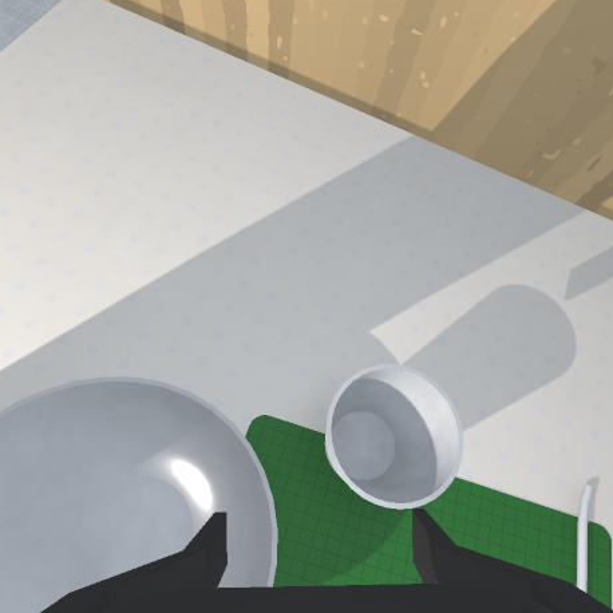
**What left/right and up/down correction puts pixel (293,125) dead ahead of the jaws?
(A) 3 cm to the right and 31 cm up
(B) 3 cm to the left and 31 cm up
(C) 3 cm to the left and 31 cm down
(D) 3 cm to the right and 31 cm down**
(B)

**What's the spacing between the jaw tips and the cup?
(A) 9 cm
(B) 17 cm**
(B)

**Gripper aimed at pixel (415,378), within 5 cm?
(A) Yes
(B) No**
(B)

